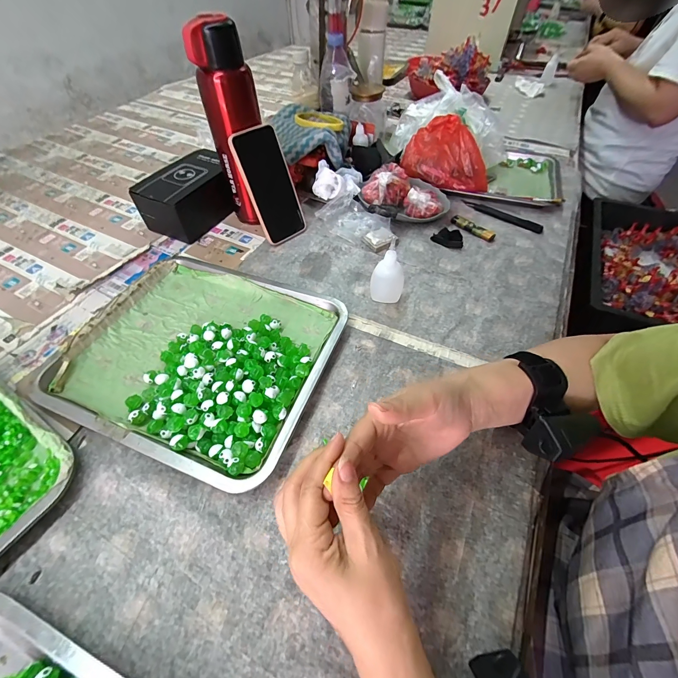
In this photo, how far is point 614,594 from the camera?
21.9cm

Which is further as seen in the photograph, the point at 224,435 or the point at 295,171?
the point at 295,171

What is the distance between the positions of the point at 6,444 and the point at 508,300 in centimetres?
61.8

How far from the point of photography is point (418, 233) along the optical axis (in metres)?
0.546

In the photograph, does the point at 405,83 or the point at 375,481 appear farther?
the point at 405,83

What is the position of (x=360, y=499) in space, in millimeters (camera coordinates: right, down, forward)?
(14, 101, 197)

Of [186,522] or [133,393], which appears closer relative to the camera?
[186,522]

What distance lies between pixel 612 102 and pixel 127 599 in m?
1.386

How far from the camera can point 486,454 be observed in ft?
1.052

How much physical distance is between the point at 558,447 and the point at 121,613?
37.6 cm

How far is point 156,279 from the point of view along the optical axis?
466 mm

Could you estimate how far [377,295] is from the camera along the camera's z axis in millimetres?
444

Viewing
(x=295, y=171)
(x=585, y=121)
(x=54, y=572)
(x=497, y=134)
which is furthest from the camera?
(x=585, y=121)

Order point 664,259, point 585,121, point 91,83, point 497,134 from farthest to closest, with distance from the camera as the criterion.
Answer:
point 91,83, point 585,121, point 664,259, point 497,134

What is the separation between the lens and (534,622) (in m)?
0.291

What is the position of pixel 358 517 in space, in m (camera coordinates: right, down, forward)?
(0.012, 0.109, 0.192)

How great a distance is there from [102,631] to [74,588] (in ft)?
0.146

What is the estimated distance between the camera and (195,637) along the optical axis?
0.243 meters

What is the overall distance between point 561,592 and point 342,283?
42.1 centimetres

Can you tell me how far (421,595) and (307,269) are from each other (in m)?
0.417

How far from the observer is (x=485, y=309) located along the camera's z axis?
438 mm

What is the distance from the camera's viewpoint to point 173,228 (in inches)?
20.69

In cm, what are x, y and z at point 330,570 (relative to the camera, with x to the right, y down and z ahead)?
(-0.5, 13.2, 17.9)
